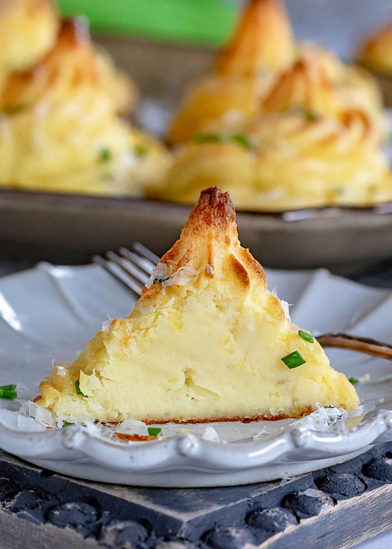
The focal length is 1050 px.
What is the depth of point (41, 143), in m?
0.394
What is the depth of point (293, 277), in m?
0.307
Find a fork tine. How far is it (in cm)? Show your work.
Position in the image: (119, 274)
Edges: (94, 255), (141, 291)
Size in pixels = sqrt((141 - 94)^2 + (291 - 255)^2) = 59 px
Actual size ≈ 1.6 cm
Depth = focal length * actual size / size in pixels = 1050 * 1.6 / 59 = 28.5 cm
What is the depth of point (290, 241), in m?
0.335
